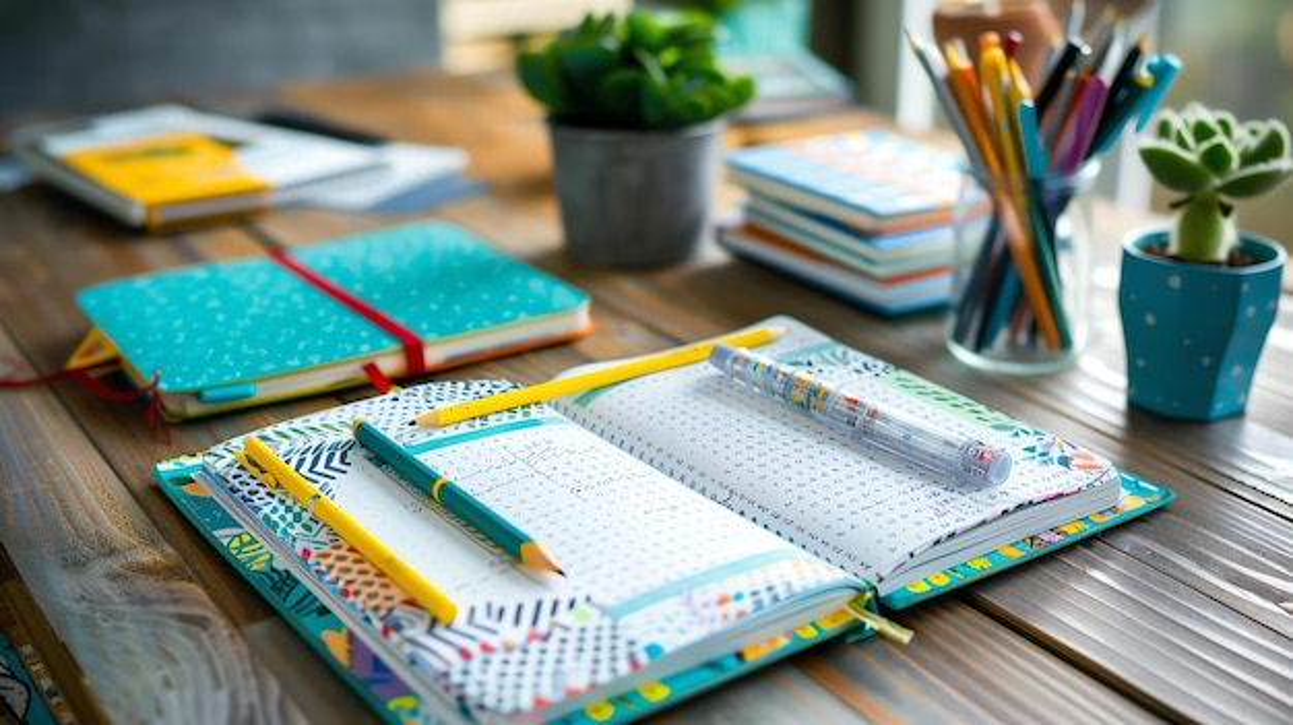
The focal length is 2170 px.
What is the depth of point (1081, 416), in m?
0.75
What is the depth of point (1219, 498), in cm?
69.4
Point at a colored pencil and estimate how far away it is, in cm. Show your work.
Location: (591, 379)
Opposite edges: (414, 420), (781, 329)
Span in the image = √((781 − 414)² + (420 − 329)²) = 378 px
True span ≈ 13.0 cm
Depth = focal length × true span ÷ span in the image = 2170 × 13.0 ÷ 378 = 74.6 cm
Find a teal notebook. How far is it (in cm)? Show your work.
Location: (329, 314)
Opposite edges: (93, 343), (585, 294)
Span in the image = √((585 − 93)² + (343 − 294)²) = 494 px
True span ≈ 18.8 cm
Depth = focal length × true span ÷ span in the image = 2170 × 18.8 ÷ 494 = 82.6 cm
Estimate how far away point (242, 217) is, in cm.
102.2
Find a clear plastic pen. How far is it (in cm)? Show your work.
Location: (868, 420)
Opposite edges: (711, 354), (1006, 478)
Span in the image = √((1006 − 711)² + (478 − 354)²) = 320 px
True span ≈ 10.1 cm
Depth = focal length × true span ÷ span in the image = 2170 × 10.1 ÷ 320 = 68.5 cm
